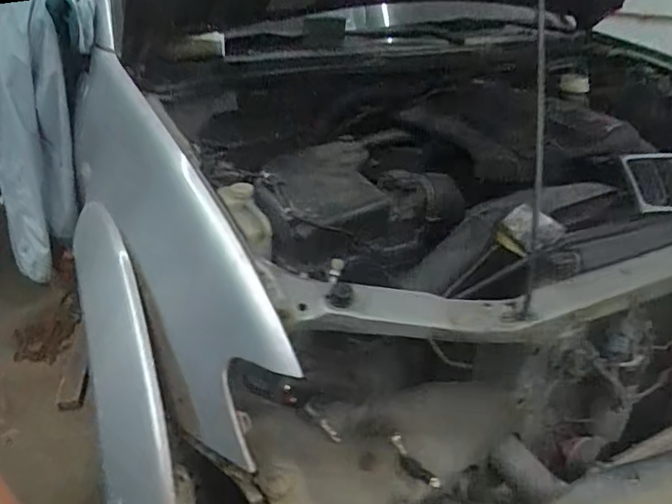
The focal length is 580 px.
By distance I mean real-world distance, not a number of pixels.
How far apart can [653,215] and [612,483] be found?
16.93 inches

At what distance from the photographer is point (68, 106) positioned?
1360mm

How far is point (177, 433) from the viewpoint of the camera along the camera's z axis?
78.7 cm

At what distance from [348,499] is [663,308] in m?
0.54

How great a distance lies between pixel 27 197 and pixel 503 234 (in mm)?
1193

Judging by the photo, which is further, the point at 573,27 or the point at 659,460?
the point at 573,27

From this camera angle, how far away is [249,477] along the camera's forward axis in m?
0.73

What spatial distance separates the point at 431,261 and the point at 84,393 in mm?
1649

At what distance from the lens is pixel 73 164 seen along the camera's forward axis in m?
1.39

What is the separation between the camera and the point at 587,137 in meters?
1.03

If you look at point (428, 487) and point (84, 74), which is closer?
point (428, 487)

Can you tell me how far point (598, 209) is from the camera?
94.6 centimetres

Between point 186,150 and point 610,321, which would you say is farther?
point 186,150

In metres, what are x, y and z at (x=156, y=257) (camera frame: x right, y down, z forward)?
(-0.312, 0.010, 1.005)

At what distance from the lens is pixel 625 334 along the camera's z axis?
83.7 centimetres

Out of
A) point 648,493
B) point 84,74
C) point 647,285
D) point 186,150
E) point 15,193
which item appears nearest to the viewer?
point 648,493

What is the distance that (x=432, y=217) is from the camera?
98.5 cm

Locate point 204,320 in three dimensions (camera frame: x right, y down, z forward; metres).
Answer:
(-0.192, 0.100, 0.844)

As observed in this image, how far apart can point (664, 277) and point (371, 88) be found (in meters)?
0.75

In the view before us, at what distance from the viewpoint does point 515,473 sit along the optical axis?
2.723 feet

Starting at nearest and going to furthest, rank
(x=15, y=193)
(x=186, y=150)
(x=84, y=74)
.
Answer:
(x=186, y=150) < (x=84, y=74) < (x=15, y=193)

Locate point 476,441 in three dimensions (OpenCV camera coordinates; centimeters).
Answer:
(20.8, 28.2, 86.0)

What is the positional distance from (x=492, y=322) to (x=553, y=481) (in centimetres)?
25.6
